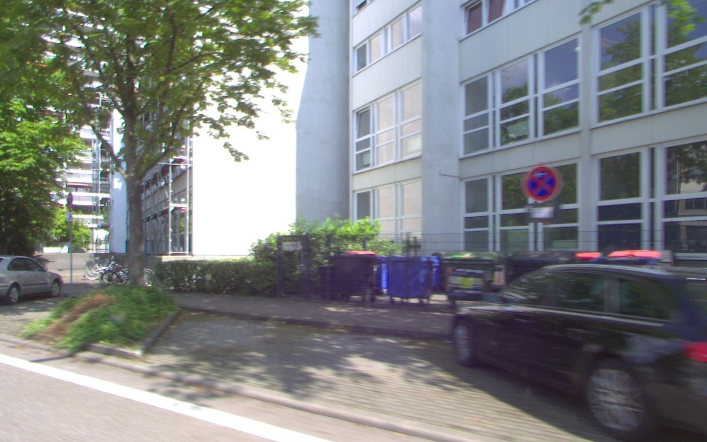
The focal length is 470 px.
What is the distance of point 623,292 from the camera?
418cm

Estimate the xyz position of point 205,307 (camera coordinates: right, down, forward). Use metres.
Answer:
(-4.05, 2.28, 12.68)

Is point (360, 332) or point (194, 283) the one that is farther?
point (194, 283)

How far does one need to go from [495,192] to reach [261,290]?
10705 millimetres

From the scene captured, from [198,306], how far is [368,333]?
5664 mm

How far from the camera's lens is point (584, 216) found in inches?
558

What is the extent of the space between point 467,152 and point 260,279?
9694mm

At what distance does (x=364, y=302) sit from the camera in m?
13.1

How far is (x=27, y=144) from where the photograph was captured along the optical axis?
64.3ft

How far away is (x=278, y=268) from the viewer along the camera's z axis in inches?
574

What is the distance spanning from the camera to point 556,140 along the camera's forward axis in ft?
49.6

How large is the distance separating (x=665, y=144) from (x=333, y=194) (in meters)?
14.8

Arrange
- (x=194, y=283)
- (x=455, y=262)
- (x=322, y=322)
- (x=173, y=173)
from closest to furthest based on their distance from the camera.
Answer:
(x=322, y=322)
(x=455, y=262)
(x=194, y=283)
(x=173, y=173)

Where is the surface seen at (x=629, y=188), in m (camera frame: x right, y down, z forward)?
(8.84, -1.00, 15.09)

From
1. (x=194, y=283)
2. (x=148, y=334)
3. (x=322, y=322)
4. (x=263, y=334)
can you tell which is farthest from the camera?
(x=194, y=283)

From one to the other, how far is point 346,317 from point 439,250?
7938 mm

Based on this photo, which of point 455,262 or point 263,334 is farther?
point 455,262

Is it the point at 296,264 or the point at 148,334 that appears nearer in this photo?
the point at 148,334

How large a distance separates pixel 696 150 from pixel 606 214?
3.19 meters

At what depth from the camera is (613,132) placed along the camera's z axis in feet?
44.5

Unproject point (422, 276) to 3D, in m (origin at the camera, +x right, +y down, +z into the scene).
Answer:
(1.82, 1.40, 12.22)

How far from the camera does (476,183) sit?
62.8ft

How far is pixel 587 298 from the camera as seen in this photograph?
16.2 ft
